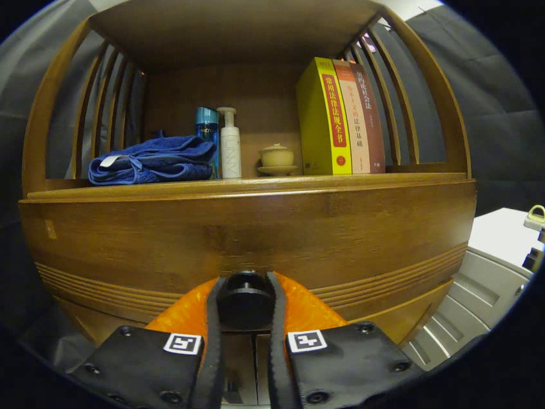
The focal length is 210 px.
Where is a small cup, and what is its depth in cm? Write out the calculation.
Pixel: (277, 155)
Edges: (261, 156), (294, 154)
Apparent size = √((294 - 261)² + (156 - 154)²) = 33 px
True size ≈ 7.2 cm
Depth = focal length · true size / apparent size = 210 · 7.2 / 33 = 45.8 cm
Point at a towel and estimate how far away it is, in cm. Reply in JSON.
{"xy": [171, 158], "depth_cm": 25.7}
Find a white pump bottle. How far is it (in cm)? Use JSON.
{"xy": [229, 135], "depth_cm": 46.8}
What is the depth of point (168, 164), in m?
0.26
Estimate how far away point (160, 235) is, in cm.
14.7
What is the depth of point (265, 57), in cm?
47.1
